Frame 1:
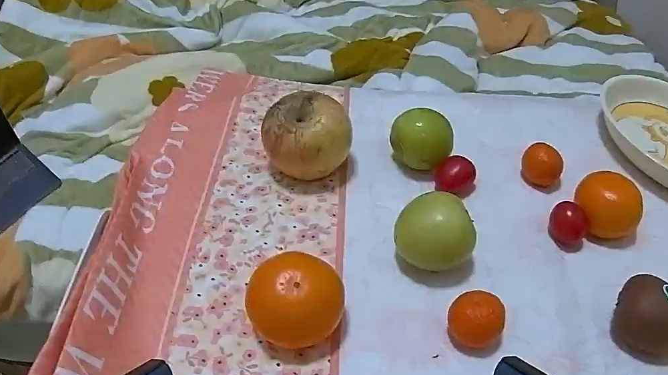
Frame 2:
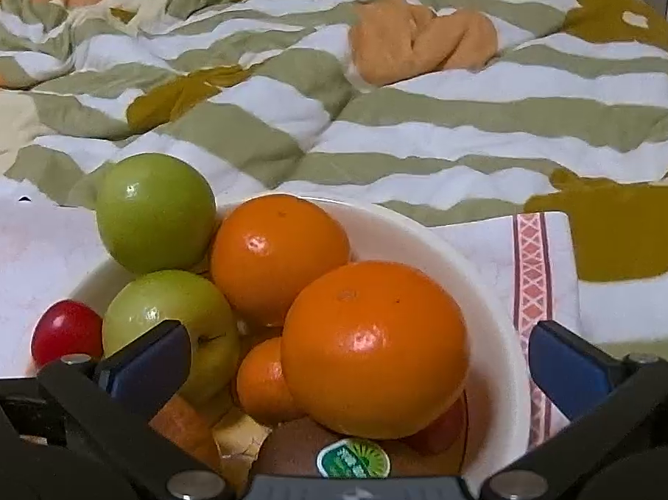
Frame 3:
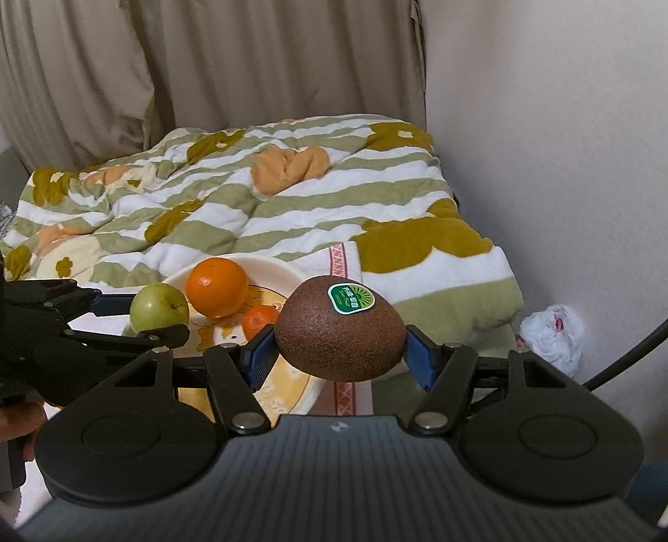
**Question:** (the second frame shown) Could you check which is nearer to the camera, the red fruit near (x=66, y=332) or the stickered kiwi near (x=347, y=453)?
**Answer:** The stickered kiwi

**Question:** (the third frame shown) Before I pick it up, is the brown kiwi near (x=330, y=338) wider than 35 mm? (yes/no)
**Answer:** Yes

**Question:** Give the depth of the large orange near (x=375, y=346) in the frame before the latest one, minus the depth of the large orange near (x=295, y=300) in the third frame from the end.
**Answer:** -138 mm

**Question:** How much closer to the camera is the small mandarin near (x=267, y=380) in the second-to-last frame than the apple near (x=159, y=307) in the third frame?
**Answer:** 35 mm

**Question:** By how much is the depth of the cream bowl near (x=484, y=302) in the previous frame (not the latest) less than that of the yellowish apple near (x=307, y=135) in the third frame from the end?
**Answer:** 160 mm

